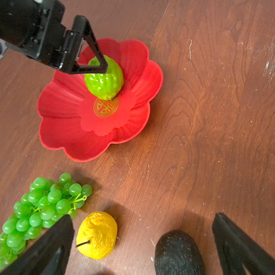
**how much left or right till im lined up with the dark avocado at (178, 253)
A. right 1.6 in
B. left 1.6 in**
A. right 1.6 in

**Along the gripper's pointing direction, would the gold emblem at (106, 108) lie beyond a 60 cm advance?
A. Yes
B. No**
B. No

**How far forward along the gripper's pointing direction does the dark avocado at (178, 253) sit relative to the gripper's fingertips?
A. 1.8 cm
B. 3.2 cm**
B. 3.2 cm

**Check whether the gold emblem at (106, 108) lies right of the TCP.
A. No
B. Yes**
A. No

